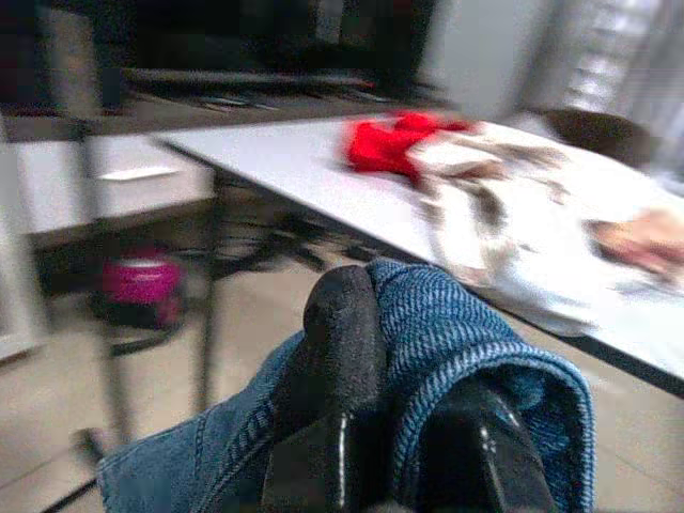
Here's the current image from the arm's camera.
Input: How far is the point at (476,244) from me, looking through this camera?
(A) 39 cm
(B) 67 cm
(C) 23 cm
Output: A
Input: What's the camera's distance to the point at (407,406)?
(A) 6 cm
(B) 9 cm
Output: A
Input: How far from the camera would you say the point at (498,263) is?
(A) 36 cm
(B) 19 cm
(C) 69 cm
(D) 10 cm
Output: A
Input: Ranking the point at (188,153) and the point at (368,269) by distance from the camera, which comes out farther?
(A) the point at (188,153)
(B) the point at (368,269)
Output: A
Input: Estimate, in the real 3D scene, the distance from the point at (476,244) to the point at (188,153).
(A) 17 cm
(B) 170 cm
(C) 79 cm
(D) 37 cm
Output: D
